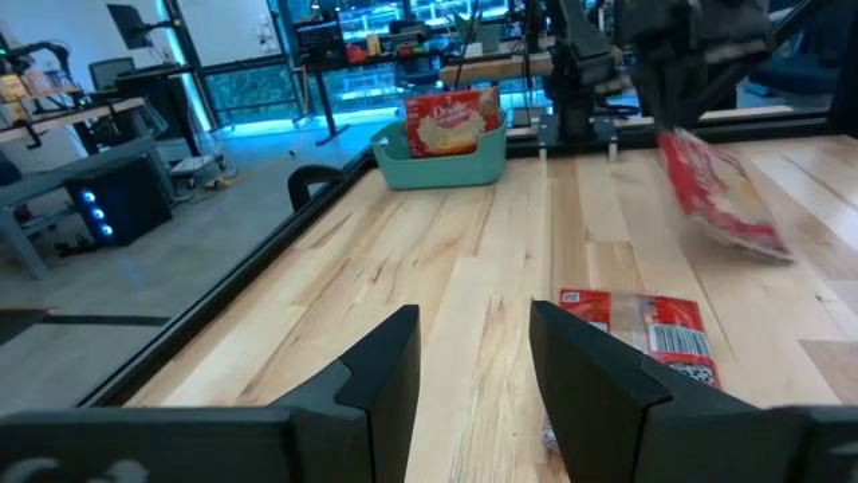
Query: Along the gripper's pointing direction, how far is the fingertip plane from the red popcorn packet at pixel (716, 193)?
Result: 29.7 centimetres.
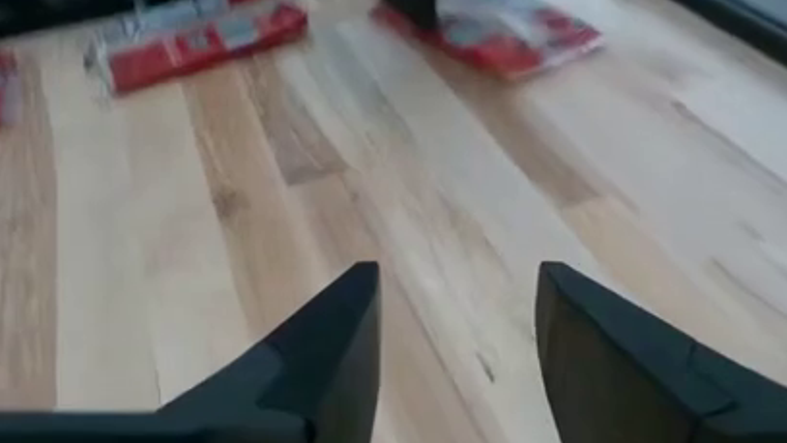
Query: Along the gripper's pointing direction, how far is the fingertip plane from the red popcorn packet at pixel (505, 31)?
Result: 41.6 centimetres.
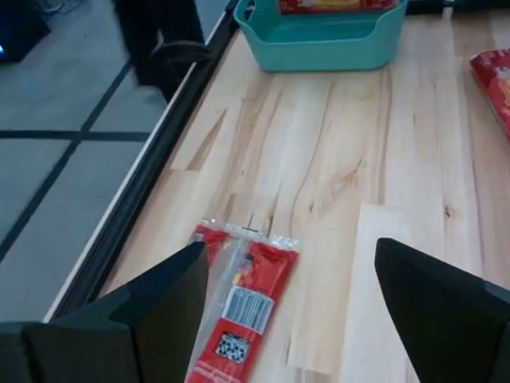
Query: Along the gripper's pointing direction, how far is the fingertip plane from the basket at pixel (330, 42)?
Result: 34.0 centimetres.
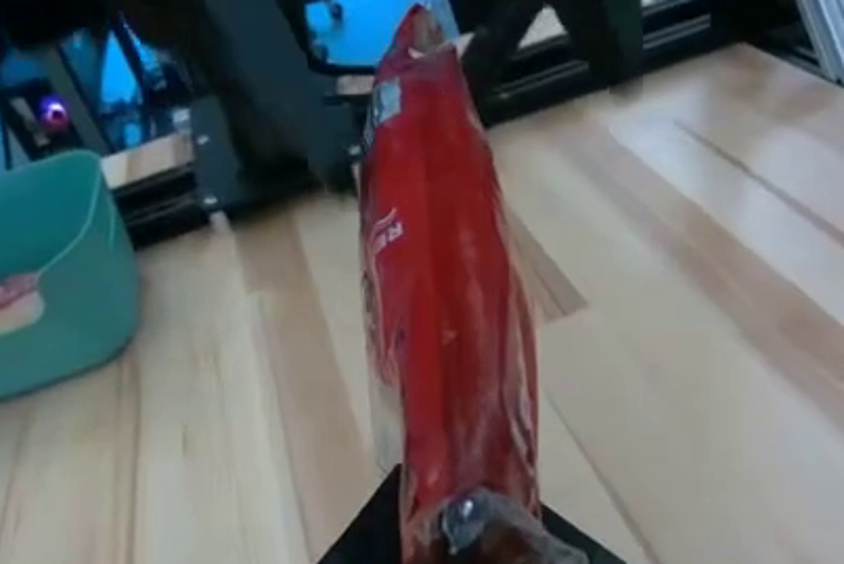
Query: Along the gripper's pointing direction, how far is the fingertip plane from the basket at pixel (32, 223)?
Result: 36.3 centimetres.
